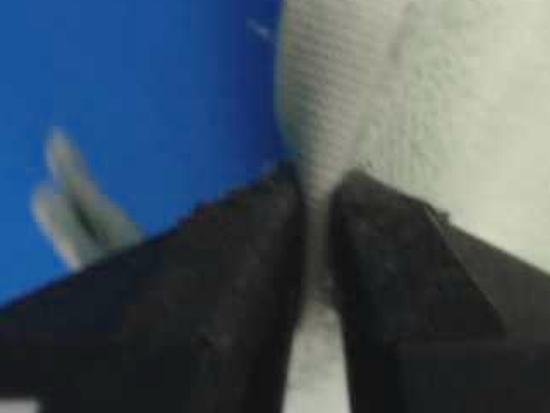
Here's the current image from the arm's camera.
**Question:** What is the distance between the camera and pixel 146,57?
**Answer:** Somewhere near 0.28 m.

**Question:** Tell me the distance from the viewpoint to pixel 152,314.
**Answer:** I'd estimate 0.10 m.

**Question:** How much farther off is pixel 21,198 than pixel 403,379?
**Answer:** My estimate is 0.21 m.

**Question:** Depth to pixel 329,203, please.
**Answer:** It's 0.15 m away.

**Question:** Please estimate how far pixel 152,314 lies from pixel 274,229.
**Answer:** Estimated: 0.03 m.

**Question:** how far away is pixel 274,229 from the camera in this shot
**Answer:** About 0.13 m.

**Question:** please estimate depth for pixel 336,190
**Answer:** 0.14 m, roughly.

